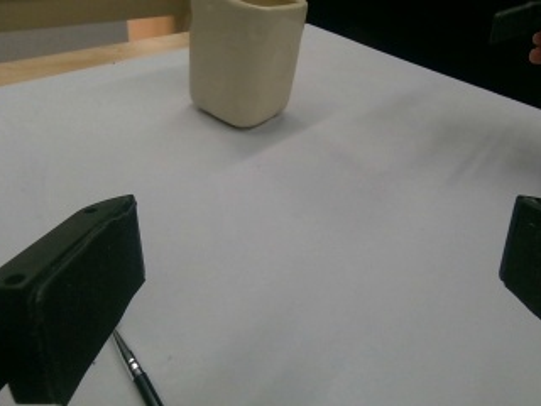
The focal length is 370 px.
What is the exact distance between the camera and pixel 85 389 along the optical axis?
0.159 meters

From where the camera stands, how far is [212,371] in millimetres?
174

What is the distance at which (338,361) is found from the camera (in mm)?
187

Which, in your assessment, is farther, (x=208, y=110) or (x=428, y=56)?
(x=428, y=56)

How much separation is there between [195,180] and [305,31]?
0.445m

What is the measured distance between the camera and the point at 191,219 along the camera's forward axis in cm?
24.8

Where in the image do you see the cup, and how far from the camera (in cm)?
(245, 58), 29.9 cm

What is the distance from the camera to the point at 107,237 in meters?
0.081

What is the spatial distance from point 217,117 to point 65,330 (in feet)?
1.006

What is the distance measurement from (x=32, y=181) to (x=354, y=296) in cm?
22.5

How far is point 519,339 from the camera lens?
0.213 meters

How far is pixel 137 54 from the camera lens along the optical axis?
50.1 cm

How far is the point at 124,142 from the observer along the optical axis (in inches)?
11.94

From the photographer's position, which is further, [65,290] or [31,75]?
[31,75]

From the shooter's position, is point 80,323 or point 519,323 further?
point 519,323

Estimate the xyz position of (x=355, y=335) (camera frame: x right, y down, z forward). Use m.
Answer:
(0.047, 0.073, 0.200)

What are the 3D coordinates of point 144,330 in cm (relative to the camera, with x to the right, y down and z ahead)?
(-6.3, 6.4, 18.4)

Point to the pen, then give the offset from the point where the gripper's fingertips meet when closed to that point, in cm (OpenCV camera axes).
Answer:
(134,374), offset (-7.5, 7.1, 5.4)

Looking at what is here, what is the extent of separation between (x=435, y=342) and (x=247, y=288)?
0.111 meters
